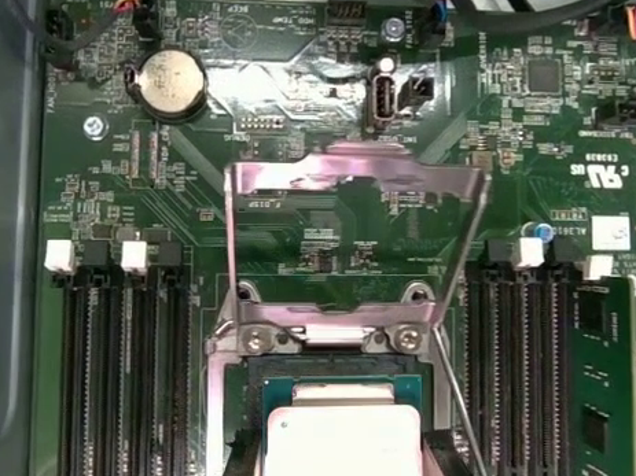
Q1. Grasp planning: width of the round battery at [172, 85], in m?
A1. 0.025 metres

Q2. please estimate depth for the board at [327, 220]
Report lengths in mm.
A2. 174 millimetres

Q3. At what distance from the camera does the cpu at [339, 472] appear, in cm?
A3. 14.1 centimetres

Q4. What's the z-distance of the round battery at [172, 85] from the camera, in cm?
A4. 16.7 centimetres

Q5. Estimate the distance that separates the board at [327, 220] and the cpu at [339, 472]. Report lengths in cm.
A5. 7.4 centimetres

